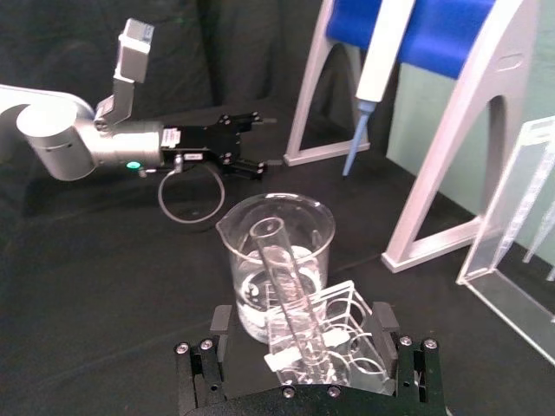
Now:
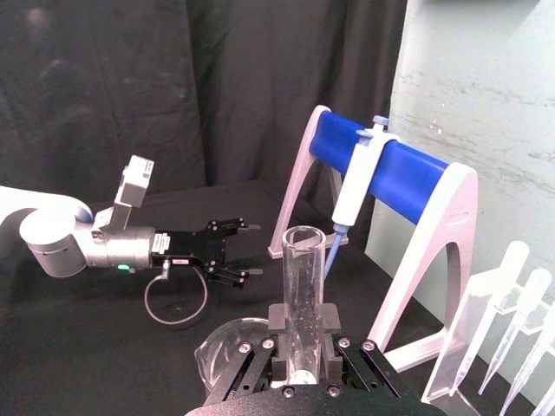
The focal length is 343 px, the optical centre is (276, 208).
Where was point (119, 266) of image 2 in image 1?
[128, 164]
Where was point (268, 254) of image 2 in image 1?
[284, 161]
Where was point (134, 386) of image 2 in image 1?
[158, 281]
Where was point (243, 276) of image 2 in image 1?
[261, 167]
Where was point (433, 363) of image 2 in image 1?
[467, 248]
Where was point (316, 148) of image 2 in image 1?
[334, 30]
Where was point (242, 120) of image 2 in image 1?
[247, 28]
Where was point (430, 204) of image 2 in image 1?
[477, 45]
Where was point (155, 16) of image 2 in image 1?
out of view
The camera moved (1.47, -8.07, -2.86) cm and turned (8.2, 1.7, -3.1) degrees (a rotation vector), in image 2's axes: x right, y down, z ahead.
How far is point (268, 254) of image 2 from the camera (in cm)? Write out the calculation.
Same point in image 1: (284, 161)
Lens distortion: small
With the camera's turn undone = (284, 161) rotated by (-8.2, -1.7, 3.1) degrees = (275, 211)
Shift in y = 211 - 254 = -43 px
Pixels from centre = 211 - 208 = 3 px
Depth = (focal length * move down - pixels from centre * move ahead) / shift = (343 * (-8.07) - 3 * (-2.86)) / (-43) = (-2768.01 - (-8.58)) / (-43) = -2759.43 / (-43) = 64.2 cm
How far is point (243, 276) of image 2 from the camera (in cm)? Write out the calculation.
Same point in image 1: (261, 167)
Lens distortion: small
With the camera's turn undone = (261, 167) rotated by (-8.2, -1.7, 3.1) degrees = (252, 215)
Shift in y = 215 - 276 = -61 px
Pixels from centre = 215 - 208 = 7 px
Depth = (focal length * move down - pixels from centre * move ahead) / shift = (343 * (-8.07) - 7 * (-2.86)) / (-61) = (-2768.01 - (-20.02)) / (-61) = -2747.99 / (-61) = 45.0 cm
